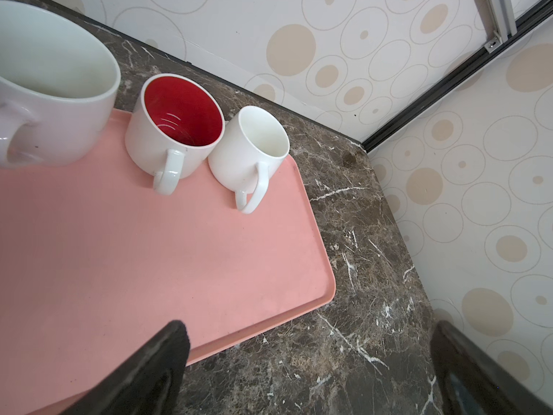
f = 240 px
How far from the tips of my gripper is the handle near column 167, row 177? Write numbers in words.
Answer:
twenty-one centimetres
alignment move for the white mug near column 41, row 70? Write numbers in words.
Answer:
twenty-two centimetres left, then nine centimetres up
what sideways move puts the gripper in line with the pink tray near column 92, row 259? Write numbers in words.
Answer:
nineteen centimetres left
